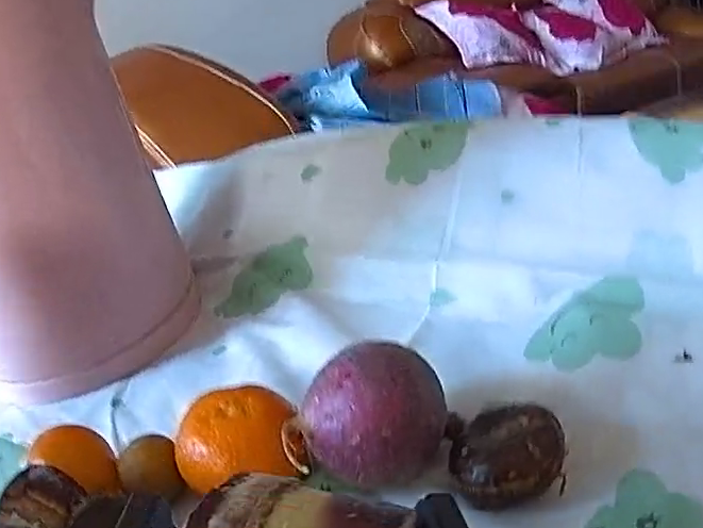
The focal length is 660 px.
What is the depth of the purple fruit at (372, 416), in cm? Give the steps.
Actual size: about 4.5 cm
Endpoints: (310, 385), (437, 448)
Size in pixels = sqrt((437 - 310)^2 + (448 - 385)^2) = 142 px
Depth = focal length * actual size / size in pixels = 660 * 4.5 / 142 = 20.9 cm
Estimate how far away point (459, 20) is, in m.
2.156
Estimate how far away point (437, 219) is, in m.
0.325
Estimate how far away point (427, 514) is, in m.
0.106
